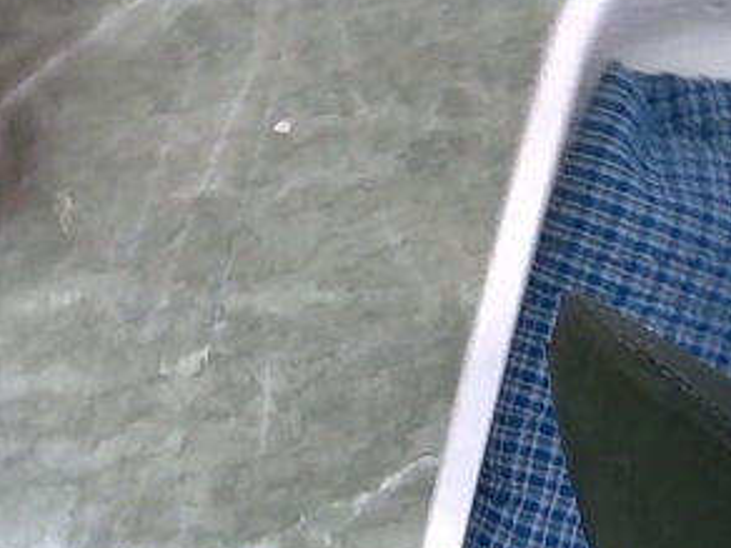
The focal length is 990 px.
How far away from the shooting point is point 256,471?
13.08 inches

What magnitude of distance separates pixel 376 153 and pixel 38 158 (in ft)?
0.375

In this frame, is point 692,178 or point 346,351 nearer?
point 692,178

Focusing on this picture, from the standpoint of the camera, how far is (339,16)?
33.2 cm

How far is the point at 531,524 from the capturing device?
0.284 meters

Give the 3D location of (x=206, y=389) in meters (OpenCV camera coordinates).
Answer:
(-0.053, 0.038, 0.330)

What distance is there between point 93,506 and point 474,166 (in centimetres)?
17.1

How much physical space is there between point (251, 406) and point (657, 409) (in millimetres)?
236

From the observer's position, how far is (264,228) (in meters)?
0.331

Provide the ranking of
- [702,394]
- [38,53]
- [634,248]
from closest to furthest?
1. [702,394]
2. [634,248]
3. [38,53]

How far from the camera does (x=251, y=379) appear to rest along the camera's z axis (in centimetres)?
33.2

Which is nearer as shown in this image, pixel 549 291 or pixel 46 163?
pixel 549 291

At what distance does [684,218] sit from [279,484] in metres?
0.154

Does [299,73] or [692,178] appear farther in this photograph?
[299,73]

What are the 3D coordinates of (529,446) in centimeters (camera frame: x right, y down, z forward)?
(4.6, 4.8, 28.5)

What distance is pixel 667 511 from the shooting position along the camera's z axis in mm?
106

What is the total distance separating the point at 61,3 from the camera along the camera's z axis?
324 mm

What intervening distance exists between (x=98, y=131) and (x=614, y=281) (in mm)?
173

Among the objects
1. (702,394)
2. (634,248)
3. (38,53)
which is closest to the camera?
(702,394)

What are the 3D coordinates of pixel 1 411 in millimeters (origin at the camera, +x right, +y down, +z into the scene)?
(-122, 46, 325)

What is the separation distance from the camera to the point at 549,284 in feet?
0.937

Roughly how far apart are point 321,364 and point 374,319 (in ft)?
0.076

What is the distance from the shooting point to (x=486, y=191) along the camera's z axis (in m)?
0.337
